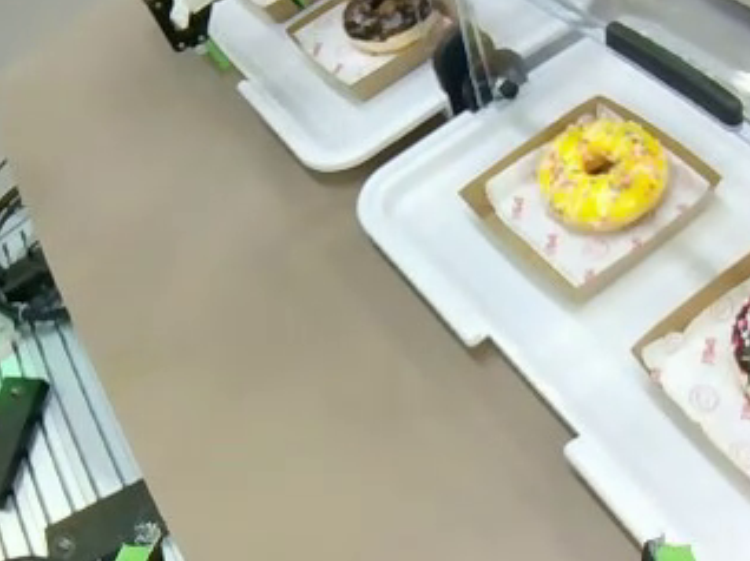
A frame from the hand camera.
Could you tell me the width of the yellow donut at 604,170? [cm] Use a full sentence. The breadth of the yellow donut at 604,170 is about 9.3 cm.
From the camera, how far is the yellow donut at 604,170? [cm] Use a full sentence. Seen from the camera, the yellow donut at 604,170 lies at a depth of 58.8 cm.
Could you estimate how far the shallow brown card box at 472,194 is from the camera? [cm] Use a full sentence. From the viewpoint of this photo, the shallow brown card box at 472,194 is 61.6 cm away.
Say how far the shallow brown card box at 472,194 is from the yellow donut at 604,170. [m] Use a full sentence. The distance from the shallow brown card box at 472,194 to the yellow donut at 604,170 is 0.098 m.
